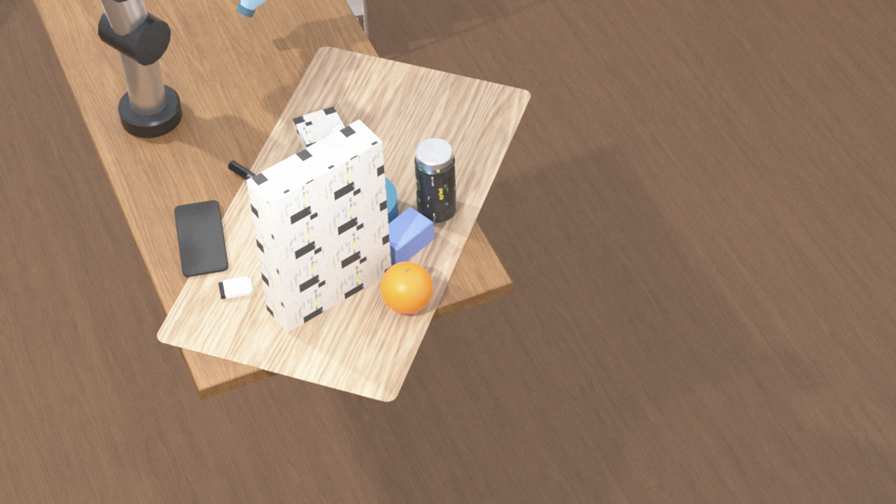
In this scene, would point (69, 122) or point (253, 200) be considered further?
point (69, 122)

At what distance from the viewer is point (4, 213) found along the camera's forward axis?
4132 mm

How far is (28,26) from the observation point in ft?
14.901

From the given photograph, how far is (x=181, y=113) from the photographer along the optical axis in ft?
10.075

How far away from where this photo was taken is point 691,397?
3.753m

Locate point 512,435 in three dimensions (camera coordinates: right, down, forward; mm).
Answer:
(130, 367, 3702)

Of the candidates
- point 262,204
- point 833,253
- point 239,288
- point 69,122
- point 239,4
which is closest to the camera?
point 262,204

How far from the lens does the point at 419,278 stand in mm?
2746

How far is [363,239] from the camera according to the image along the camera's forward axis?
2.744 m

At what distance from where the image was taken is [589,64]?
4.405 m

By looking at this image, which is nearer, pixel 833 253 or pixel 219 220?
pixel 219 220

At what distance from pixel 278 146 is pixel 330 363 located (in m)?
0.462

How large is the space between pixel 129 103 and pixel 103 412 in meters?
0.928

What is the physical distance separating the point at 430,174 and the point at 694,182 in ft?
4.745

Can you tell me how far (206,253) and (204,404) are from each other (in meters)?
0.962

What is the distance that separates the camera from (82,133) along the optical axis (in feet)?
14.084

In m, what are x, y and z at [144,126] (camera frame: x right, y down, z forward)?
(-0.496, -0.206, 3.024)
